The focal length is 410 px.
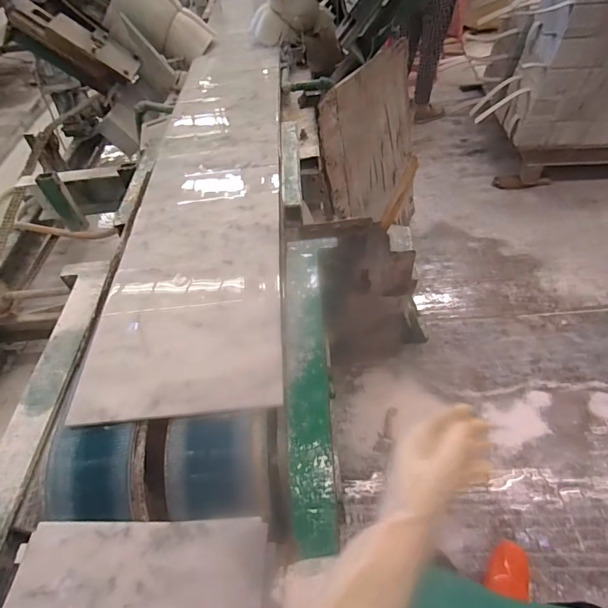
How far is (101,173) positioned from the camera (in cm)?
136.6

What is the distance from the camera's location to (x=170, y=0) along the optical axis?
4.294 ft

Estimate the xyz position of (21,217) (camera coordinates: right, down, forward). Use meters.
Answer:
(-1.229, -0.378, 1.824)

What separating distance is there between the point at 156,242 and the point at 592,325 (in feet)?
4.746

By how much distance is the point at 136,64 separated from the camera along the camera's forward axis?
4.275 feet

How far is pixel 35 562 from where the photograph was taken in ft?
1.713

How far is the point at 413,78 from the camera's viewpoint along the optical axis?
2226 mm

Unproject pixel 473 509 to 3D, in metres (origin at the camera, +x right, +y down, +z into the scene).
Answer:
(0.448, 0.544, 1.081)

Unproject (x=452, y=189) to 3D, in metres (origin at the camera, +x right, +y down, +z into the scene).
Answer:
(0.716, -0.550, 1.966)

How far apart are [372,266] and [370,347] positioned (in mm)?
344

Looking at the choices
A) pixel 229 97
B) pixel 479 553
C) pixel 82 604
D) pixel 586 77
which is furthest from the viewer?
pixel 586 77

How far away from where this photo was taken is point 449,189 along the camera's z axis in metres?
1.974

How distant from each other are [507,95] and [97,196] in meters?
1.713

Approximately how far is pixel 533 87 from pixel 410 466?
5.749ft

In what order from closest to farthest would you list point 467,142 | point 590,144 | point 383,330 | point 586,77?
point 383,330 < point 586,77 < point 590,144 < point 467,142

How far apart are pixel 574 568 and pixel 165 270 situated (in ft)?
3.886

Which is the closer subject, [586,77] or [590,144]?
[586,77]

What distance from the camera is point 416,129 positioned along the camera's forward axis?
2322mm

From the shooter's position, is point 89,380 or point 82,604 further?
point 89,380

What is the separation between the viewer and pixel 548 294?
59.34 inches

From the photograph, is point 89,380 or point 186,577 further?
point 89,380

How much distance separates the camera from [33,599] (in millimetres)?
490

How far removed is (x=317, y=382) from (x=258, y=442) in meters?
0.119
